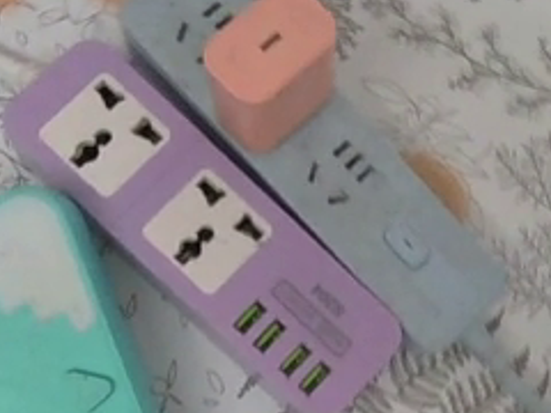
Operator: If the purple power strip at <106, 136> and the grey power strip at <336, 175> were swept rightward together in the camera's view, which of the grey power strip at <336, 175> or the purple power strip at <106, 136> would be at the back, liable to be bumped from behind?
Robot: the purple power strip
Operator: If the image centre were the origin and the x-axis pointed left, would the purple power strip at <106, 136>'s x value be negative or positive?
Robot: positive
